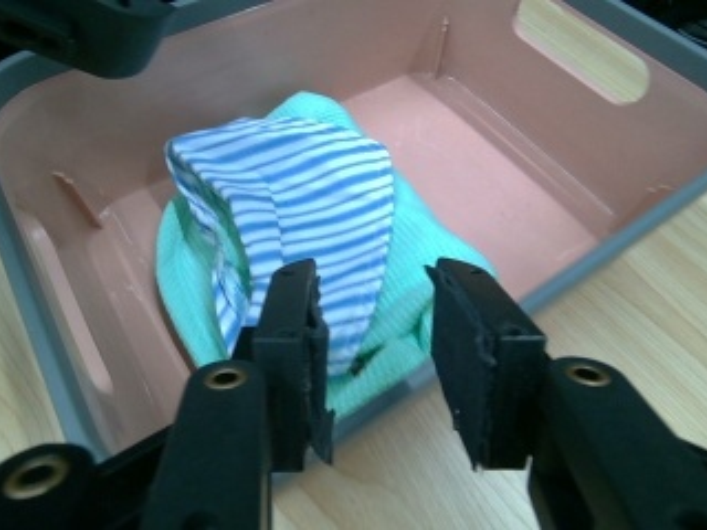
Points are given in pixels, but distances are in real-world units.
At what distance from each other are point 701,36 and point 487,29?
66.53 inches

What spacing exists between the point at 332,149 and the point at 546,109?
128mm

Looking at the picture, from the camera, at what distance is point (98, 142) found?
22.7 centimetres

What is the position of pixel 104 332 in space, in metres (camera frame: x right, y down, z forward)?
(-0.110, 0.030, 0.207)

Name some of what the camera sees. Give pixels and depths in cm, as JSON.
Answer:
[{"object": "green cloth", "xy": [414, 237], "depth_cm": 22.1}, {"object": "striped cloth", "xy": [299, 188], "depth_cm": 22.9}]

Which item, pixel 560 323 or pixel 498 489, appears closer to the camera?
pixel 498 489

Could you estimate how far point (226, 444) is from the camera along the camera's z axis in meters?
0.054

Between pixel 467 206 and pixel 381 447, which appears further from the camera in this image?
pixel 467 206

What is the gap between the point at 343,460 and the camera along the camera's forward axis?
198 mm

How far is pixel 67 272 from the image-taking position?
0.620 feet

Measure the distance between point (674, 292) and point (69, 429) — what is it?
27.0 centimetres

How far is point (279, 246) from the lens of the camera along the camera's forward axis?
208 millimetres

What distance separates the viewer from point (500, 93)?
296mm

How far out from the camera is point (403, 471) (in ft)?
0.646

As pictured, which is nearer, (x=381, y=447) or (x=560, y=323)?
(x=381, y=447)

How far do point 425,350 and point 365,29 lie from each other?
0.192 meters

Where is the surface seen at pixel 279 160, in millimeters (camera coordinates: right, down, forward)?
(-37, -52, 236)

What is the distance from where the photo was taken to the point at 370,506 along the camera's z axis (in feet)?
0.621
